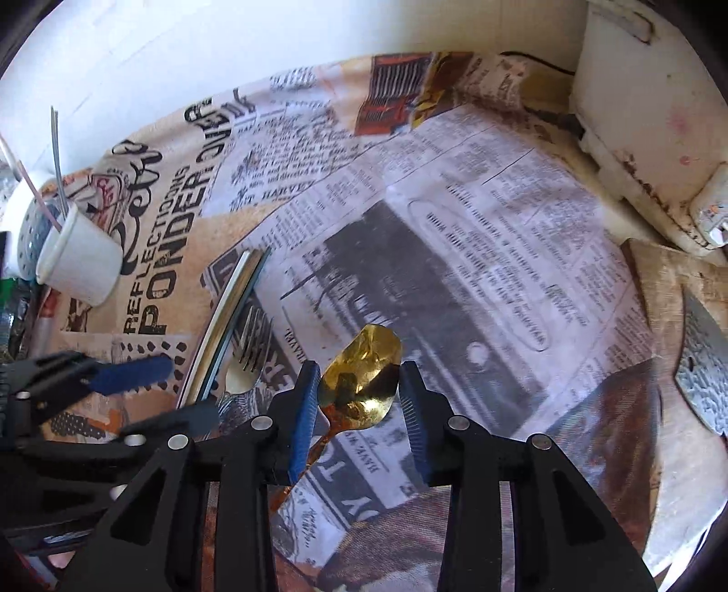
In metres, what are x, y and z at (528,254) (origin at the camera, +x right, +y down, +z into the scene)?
(0.117, -0.031, 0.163)

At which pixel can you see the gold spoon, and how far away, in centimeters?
(362, 380), 11.6 centimeters

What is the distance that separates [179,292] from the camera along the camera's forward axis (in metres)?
0.20

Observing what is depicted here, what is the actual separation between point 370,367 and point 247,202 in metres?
0.19

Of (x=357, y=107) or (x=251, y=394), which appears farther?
(x=357, y=107)

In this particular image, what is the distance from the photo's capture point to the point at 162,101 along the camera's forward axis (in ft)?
0.75

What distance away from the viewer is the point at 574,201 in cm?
16.9

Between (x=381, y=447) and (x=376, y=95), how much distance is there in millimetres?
335

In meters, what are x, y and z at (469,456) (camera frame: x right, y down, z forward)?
(0.030, 0.042, 0.062)

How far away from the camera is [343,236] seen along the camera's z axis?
0.622 feet

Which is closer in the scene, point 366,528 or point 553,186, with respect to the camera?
point 366,528

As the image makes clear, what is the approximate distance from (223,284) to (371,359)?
13.7 centimetres

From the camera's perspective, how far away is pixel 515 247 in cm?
16.7

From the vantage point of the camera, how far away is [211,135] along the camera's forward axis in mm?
285

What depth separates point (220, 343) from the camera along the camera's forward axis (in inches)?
6.86

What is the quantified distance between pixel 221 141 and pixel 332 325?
0.931ft

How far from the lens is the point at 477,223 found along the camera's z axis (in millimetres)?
177
